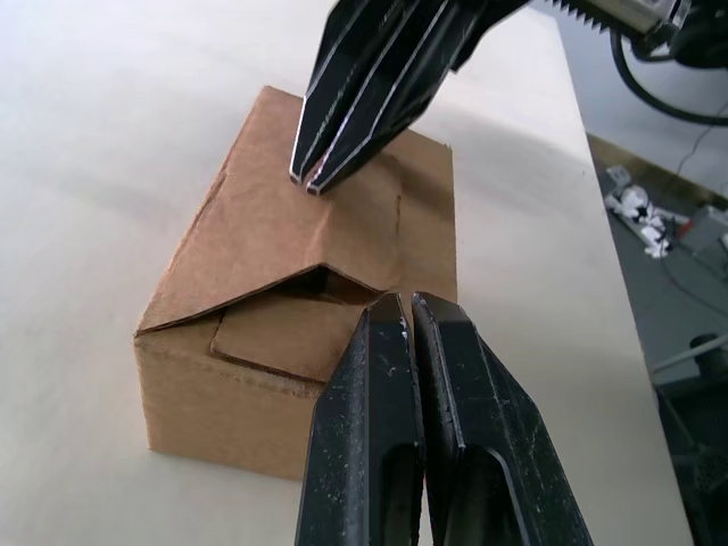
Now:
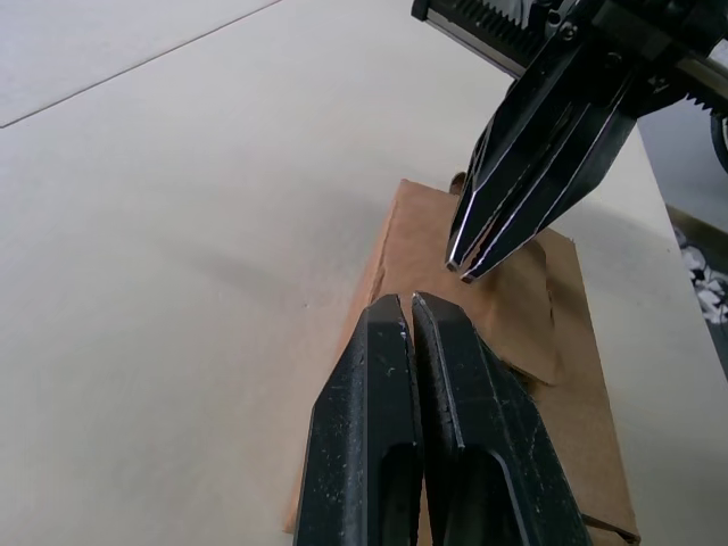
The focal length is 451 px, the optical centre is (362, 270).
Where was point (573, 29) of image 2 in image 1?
out of view
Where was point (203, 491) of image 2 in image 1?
[61, 417]
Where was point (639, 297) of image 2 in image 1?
[549, 216]
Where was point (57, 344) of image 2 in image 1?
out of view
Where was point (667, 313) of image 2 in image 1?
[575, 230]
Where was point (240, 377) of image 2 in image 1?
[111, 304]
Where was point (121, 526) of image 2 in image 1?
out of view
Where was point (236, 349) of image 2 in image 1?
[107, 278]
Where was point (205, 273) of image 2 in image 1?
[75, 203]
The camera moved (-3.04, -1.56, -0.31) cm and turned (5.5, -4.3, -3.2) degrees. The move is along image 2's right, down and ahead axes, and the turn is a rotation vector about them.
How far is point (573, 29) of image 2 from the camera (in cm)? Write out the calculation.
In image 1: out of view, so can't triangulate
Depth ≈ 11.6 cm
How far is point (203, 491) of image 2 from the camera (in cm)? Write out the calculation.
In image 1: (61, 417)
Lens distortion: small
Corrected for the turn = (61, 417) rotated by (-5.5, 4.3, 3.2) degrees = (90, 442)
Shift in x = 90 - 203 = -113 px
Pixels from centre = 90 - 362 = -272 px
Depth = (focal length · move right - pixels from centre · move ahead) / shift = (451 · (-3.04) - (-272) · (-0.31)) / (-113) = (-1371.04 - 84.32) / (-113) = -1455.36 / (-113) = 12.9 cm
